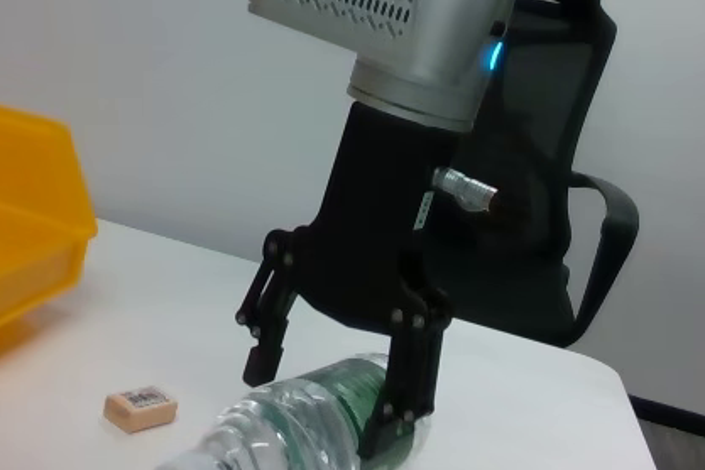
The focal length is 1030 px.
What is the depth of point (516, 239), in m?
2.202
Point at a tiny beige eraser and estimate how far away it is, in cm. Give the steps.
Pixel: (146, 408)
Edges: (106, 417), (177, 402)
Apparent span = √((177 − 106)² + (417 − 402)²) = 73 px
Real span ≈ 3.7 cm
Distance from the camera = focal length × real span / apparent span = 1030 × 3.7 / 73 = 52.2 cm
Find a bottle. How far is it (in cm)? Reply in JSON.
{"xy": [278, 462], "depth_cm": 42.5}
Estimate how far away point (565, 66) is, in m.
2.190
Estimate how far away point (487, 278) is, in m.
2.095
